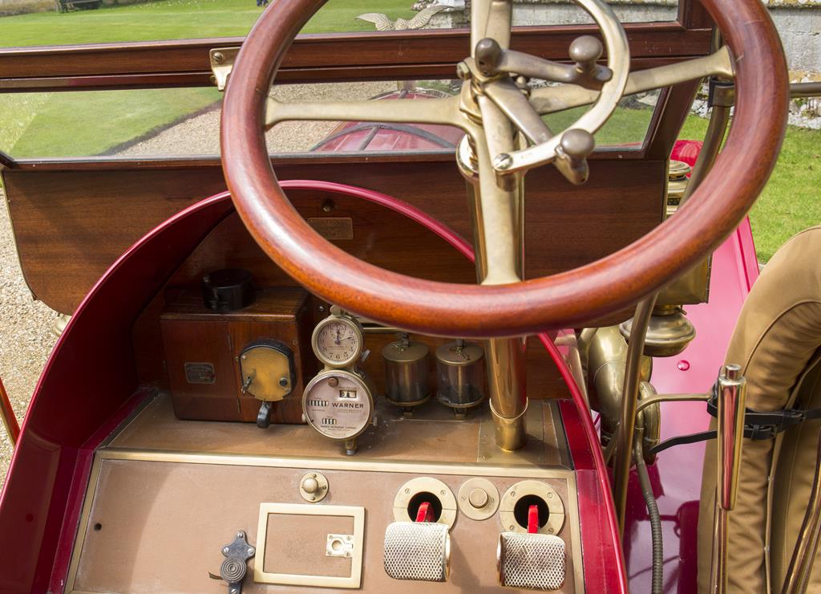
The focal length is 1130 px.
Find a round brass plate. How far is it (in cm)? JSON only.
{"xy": [537, 492], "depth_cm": 134.0}
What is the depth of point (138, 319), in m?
1.54
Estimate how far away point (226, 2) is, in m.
1.27
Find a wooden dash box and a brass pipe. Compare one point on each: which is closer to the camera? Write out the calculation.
Wooden dash box: at (223, 347), depth: about 145.9 cm
Brass pipe: at (499, 270), depth: about 95.4 cm
Compare the depths: 95.4 < 145.9
Closer to the camera: brass pipe
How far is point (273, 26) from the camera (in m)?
1.06
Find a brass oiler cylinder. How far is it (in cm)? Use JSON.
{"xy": [459, 376], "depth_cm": 143.2}
